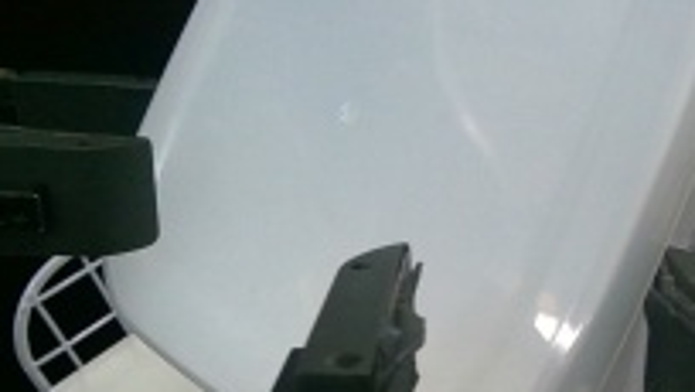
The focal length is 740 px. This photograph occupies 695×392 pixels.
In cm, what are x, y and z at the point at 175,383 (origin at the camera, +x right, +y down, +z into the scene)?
(-7.0, 7.8, 31.6)

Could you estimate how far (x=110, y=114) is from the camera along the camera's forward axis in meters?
0.20

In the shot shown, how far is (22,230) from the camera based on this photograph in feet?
0.53

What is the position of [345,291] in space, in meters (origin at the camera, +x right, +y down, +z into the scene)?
(0.000, 0.011, 0.086)

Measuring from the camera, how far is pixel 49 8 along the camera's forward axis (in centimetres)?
110.9

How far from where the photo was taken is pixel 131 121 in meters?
0.20

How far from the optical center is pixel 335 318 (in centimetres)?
8.0

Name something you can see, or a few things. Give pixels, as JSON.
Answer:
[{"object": "white wire rack", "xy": [69, 335]}]

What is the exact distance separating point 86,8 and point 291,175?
1.05 meters

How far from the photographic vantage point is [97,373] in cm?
33.5

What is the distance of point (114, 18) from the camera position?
116.7 cm

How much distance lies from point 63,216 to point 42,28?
3.402 feet

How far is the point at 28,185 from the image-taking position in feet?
0.52
